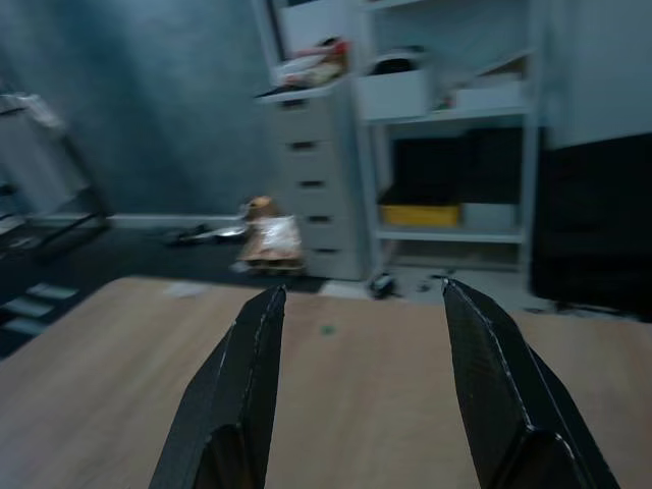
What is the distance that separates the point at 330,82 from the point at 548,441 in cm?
126.8

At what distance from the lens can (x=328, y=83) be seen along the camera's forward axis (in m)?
1.214

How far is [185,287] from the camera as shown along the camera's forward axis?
59.5 centimetres

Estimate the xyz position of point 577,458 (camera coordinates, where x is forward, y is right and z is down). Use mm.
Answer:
(62, 37, 32)

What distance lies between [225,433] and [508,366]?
0.048m

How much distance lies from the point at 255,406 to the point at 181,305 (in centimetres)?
52.6

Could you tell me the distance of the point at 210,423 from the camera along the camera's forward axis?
0.204 ft

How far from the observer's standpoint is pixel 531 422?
6.7cm

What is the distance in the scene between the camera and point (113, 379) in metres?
0.455

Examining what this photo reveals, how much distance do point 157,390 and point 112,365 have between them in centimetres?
8.3

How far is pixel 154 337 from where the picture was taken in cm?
50.7

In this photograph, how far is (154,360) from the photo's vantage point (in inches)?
18.53

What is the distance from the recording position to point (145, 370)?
1.508 ft

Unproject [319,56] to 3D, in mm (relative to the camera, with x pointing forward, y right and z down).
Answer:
(1254, -28, -562)

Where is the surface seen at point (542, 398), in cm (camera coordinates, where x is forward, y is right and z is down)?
(6.9, 3.6, 2.6)

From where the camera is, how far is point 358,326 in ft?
1.449
